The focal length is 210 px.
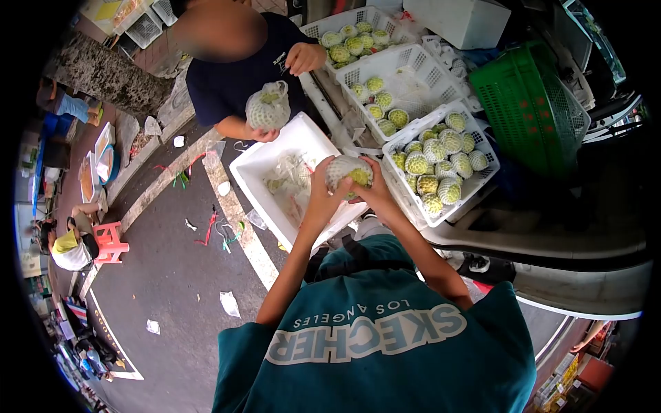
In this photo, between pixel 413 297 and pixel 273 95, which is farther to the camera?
pixel 273 95

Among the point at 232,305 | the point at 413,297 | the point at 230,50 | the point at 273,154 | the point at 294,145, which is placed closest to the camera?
the point at 413,297

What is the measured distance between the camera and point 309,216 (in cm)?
36.9

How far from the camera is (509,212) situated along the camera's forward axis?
0.663m

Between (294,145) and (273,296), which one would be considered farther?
(294,145)

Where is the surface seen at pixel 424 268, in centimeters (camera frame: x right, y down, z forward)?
(15.8, 11.8, 34.7)

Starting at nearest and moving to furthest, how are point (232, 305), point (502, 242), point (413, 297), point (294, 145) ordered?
point (413, 297), point (502, 242), point (294, 145), point (232, 305)

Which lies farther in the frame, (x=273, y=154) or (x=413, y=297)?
(x=273, y=154)

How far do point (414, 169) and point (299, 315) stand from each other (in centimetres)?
65.5

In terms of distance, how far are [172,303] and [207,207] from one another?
1002mm

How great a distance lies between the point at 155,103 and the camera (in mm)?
1064

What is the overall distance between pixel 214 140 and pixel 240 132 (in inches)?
43.50

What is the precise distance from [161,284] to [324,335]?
1.932m

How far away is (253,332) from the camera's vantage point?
26.4cm

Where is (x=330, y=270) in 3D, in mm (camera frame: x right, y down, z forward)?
(-13, 136, 410)

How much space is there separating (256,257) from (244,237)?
16.1 centimetres

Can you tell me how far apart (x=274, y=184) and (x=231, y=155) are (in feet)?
1.763

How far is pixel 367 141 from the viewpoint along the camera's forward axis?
35.40 inches

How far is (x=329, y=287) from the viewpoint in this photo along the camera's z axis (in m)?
0.335

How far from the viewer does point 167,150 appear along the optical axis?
132.1 centimetres

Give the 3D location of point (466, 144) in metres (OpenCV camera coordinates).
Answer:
(0.569, -0.258, 0.775)

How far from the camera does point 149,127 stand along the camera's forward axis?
1.105 meters

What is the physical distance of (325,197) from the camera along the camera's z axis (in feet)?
1.228
